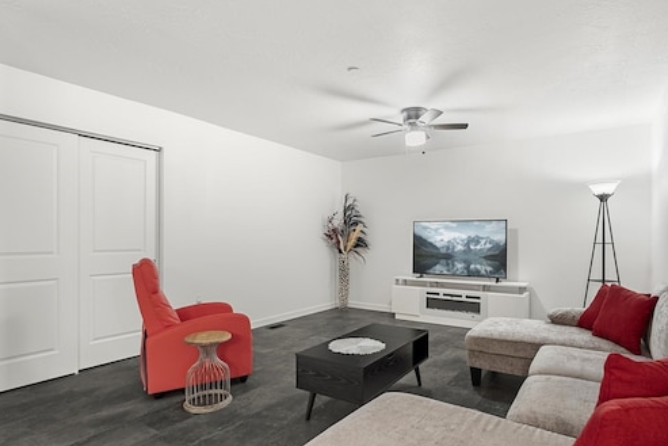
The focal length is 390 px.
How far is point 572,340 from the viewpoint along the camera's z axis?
2706 millimetres

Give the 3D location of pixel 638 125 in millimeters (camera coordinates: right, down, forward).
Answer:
(3666, -1169, 4548)

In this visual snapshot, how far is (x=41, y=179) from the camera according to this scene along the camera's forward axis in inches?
139

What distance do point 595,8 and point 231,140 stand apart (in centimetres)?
401

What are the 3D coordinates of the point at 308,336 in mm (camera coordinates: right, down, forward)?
(-305, 1398, 4774)

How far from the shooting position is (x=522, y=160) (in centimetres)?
533

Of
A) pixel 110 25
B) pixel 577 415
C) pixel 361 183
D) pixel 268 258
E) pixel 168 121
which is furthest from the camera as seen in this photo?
pixel 361 183

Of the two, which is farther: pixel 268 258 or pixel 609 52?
pixel 268 258

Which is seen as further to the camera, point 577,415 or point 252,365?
point 252,365

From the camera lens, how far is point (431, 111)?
3.97 meters

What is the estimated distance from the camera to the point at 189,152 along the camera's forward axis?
465cm

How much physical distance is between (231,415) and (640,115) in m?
5.06

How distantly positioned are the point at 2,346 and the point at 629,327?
185 inches

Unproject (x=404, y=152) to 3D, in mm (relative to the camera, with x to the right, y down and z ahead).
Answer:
(1135, -1112, 6262)

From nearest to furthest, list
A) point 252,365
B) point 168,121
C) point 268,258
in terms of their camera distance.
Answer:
point 252,365, point 168,121, point 268,258

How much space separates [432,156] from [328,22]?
3.86 metres

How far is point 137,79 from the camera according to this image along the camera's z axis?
11.7ft

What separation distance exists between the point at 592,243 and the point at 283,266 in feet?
13.7

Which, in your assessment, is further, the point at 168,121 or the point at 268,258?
the point at 268,258

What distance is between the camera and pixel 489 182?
559 centimetres

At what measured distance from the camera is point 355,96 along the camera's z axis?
386cm

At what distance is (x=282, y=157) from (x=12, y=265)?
337 cm

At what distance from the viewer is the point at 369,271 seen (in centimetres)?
667
